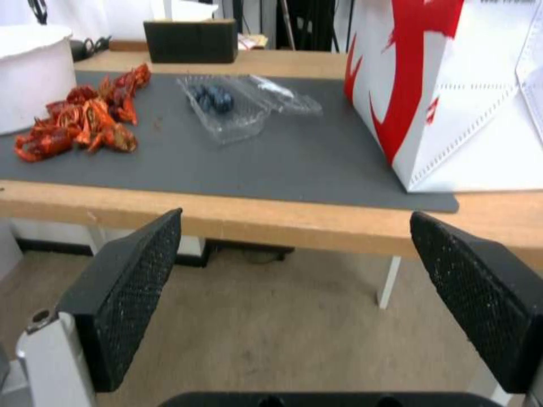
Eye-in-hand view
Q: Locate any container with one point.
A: (223, 110)
